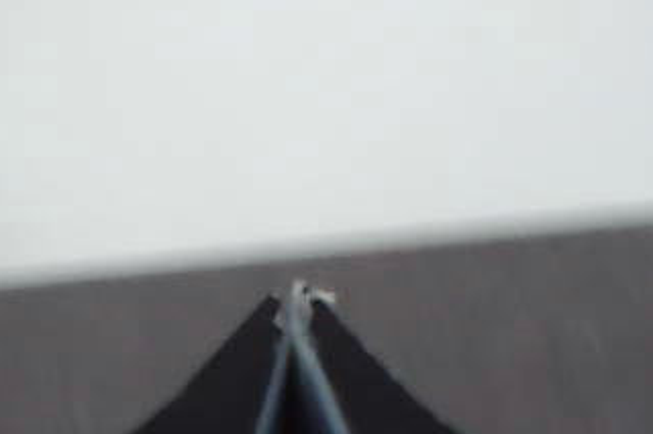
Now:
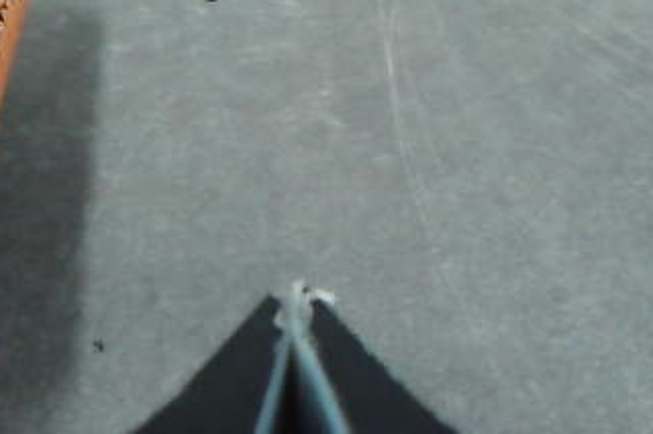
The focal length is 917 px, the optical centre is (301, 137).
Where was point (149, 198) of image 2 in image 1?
out of view
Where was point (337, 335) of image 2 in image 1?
on the gripper
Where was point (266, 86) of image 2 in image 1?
out of view
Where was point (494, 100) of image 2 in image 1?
out of view
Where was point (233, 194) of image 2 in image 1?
out of view
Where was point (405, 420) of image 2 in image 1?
on the gripper
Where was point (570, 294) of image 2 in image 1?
out of view
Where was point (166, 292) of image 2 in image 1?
out of view
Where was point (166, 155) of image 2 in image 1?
out of view
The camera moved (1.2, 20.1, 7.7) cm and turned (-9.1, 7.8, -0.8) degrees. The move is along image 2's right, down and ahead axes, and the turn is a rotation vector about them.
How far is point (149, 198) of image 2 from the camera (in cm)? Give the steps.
In image 1: out of view, so can't triangulate
Depth ≈ 34.5 cm
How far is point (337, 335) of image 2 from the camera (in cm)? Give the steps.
In image 1: it moves with the camera, so can't triangulate
Depth ≈ 11.3 cm
